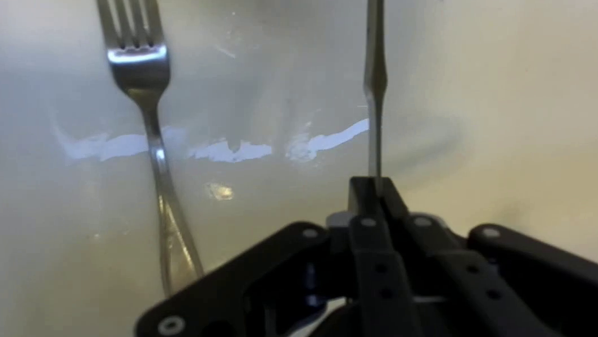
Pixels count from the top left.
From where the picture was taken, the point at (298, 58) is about 0.226 m away.
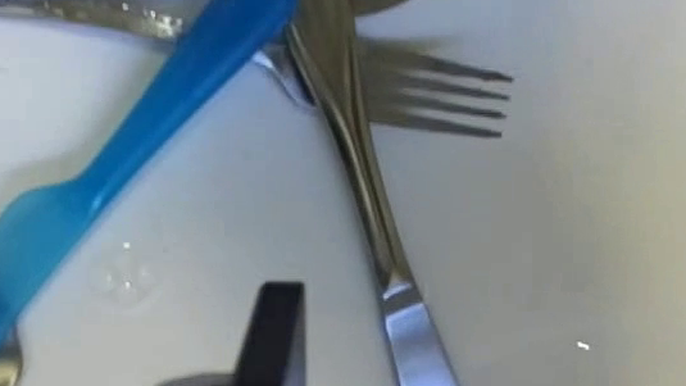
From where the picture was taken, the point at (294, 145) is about 0.317 m away.
